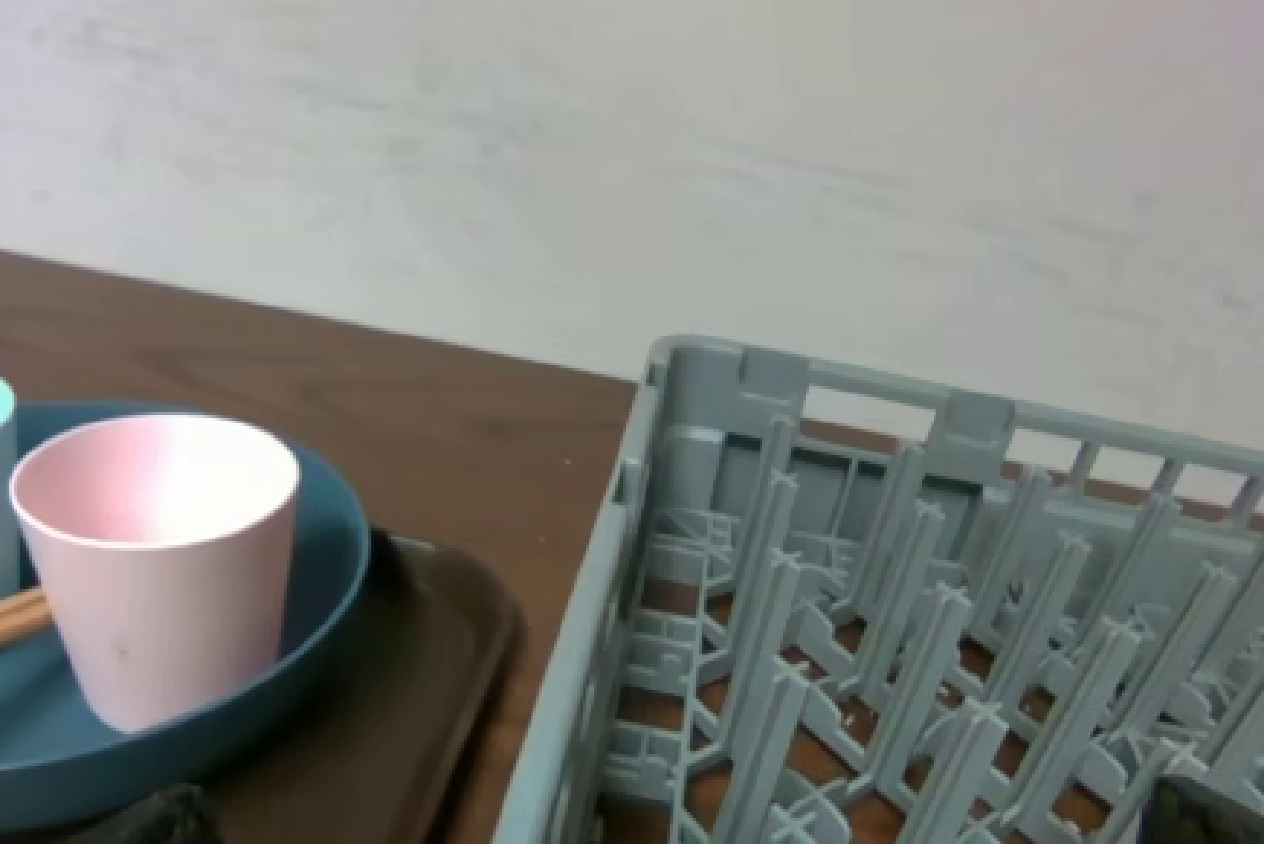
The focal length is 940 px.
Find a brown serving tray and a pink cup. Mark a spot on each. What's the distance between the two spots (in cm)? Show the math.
Brown serving tray: at (329, 799), depth: about 29.2 cm
Pink cup: at (155, 494), depth: about 30.6 cm
Difference in the image plane: about 11.3 cm
Depth difference = 30.6 - 29.2 = 1.4 cm
Total distance = sqrt(difference in the image plane^2 + depth difference^2) = sqrt(11.3^2 + 1.4^2) = 11.4 cm
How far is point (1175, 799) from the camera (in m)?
0.089
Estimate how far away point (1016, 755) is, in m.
0.362
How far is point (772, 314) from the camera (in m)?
0.594
